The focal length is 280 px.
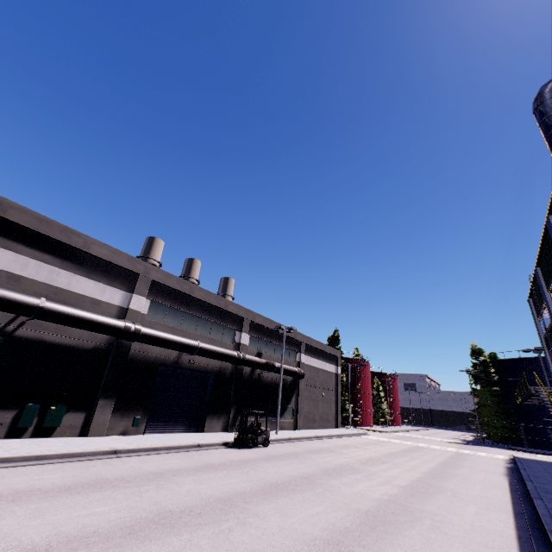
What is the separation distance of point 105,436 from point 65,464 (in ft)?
18.4

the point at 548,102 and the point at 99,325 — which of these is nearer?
the point at 548,102

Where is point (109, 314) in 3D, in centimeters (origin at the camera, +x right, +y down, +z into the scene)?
(-1051, 243, 1747)

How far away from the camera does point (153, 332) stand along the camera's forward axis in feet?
59.5

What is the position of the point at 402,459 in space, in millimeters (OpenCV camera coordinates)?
(9149, 13271, 19984)

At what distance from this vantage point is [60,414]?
14.5m

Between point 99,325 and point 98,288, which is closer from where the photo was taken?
point 99,325

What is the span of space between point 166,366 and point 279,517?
14.9m

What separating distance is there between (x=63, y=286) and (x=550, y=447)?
57443mm

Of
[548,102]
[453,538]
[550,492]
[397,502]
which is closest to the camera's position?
[453,538]

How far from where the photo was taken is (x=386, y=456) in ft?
67.2

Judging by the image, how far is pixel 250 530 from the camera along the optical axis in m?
6.90

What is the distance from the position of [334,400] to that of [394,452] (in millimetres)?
17175

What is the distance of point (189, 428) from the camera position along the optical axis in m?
20.8

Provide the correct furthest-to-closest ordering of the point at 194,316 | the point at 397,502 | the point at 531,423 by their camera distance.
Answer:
the point at 531,423 → the point at 194,316 → the point at 397,502

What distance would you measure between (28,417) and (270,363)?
714 inches

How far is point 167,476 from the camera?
34.7 ft

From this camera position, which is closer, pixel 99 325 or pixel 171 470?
pixel 171 470

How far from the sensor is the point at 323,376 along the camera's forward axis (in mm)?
38719

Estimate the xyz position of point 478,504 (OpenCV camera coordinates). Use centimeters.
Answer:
(792, 896, 1080)

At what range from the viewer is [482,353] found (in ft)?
146

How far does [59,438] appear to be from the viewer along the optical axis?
46.5ft

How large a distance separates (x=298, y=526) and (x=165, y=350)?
1544 cm
